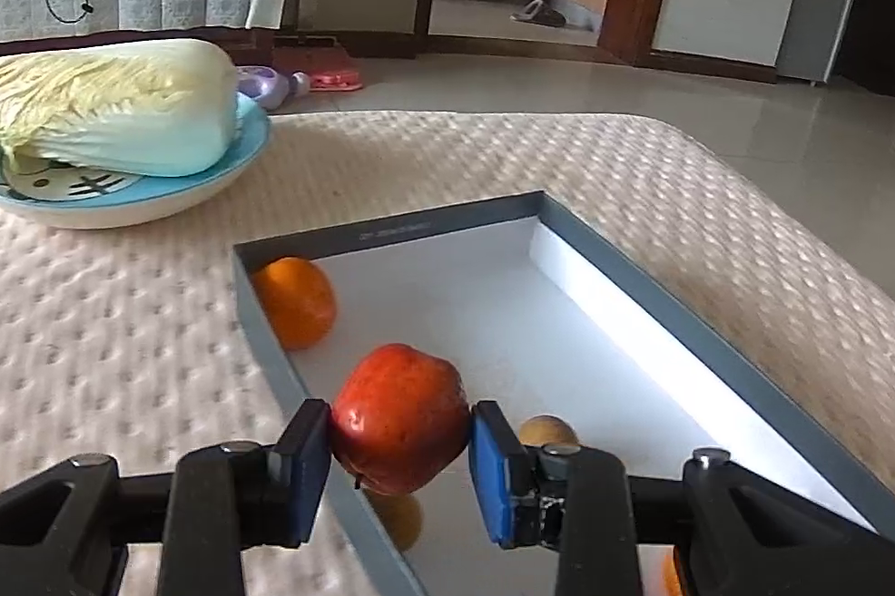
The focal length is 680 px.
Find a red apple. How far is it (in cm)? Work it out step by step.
Pixel: (399, 432)
Endpoints: (356, 476), (446, 361)
Span in pixels = √((446 - 356)² + (476 - 361)²) = 146 px
Physical span ≈ 3.1 cm
Distance = focal length × physical span / span in pixels = 680 × 3.1 / 146 = 14.4 cm
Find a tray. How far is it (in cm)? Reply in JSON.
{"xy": [743, 372], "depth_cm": 25.6}
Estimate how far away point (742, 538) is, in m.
0.068
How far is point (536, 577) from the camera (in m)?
0.210
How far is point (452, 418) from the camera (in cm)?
13.8
